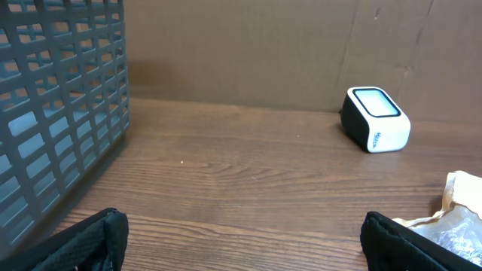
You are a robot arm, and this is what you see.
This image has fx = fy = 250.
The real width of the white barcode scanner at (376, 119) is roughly 103 millimeters.
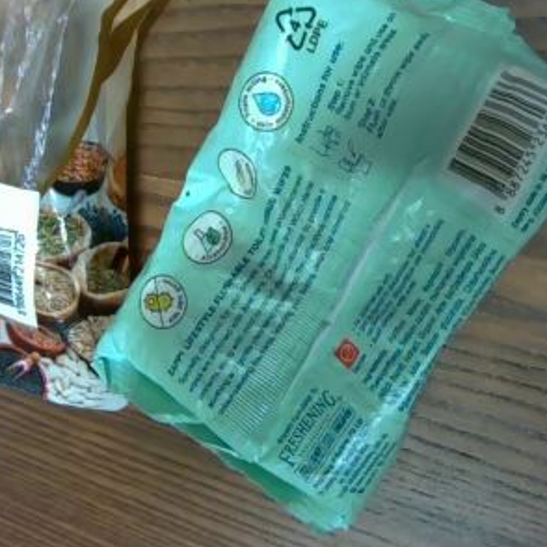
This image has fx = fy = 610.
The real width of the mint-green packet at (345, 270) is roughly 71 millimeters.
